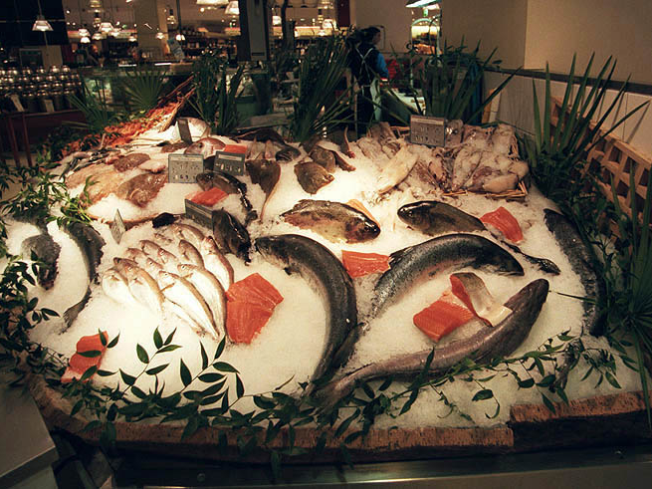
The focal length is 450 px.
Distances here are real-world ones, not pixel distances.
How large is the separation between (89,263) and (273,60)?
3.43 meters

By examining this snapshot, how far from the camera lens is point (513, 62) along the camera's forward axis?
3.77 m

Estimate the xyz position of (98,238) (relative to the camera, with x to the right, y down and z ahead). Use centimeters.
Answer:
(-110, -3, 214)

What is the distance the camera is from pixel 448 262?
5.87ft

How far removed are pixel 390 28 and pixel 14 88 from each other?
7776 millimetres

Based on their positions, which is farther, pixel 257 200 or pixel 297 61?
pixel 297 61

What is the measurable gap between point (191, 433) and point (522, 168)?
1.91 m

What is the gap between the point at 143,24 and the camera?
13612mm

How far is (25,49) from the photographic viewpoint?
1019cm

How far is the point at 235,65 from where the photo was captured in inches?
162

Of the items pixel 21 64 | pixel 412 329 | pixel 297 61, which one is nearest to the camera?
pixel 412 329

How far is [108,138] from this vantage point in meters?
3.44

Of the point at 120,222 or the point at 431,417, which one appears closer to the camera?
the point at 431,417

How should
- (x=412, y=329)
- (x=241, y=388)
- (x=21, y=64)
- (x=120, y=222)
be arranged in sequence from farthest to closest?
(x=21, y=64) → (x=120, y=222) → (x=412, y=329) → (x=241, y=388)

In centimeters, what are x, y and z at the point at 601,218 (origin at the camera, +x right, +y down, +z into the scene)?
(126, -12, 204)

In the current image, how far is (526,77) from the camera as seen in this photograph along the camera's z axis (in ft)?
9.80

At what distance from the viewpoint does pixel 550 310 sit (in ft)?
5.42

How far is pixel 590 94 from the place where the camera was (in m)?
2.01

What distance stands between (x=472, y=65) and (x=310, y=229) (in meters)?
1.93

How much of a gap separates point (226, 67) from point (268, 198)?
72.2 inches

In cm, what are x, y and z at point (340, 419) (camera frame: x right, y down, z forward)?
(4, 53, 135)

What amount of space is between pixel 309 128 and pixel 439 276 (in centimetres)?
170
